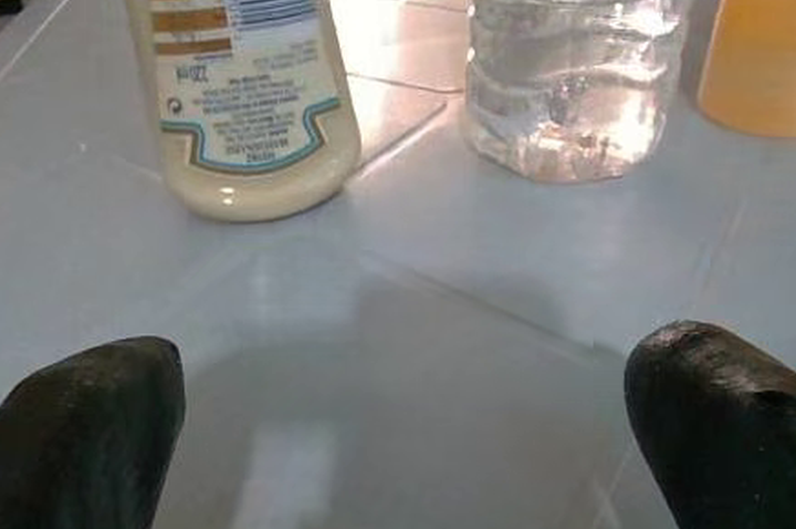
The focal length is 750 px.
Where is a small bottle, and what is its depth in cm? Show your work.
Position in the image: (241, 44)
Endpoints: (144, 68), (333, 28)
Apparent size = sqrt((333 - 144)^2 + (68 - 28)^2) = 193 px
Physical size: about 4.8 cm
Distance = focal length * physical size / apparent size = 750 * 4.8 / 193 = 18.7 cm
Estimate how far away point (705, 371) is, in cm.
8.7
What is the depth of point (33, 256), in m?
0.220
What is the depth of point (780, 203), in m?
0.210
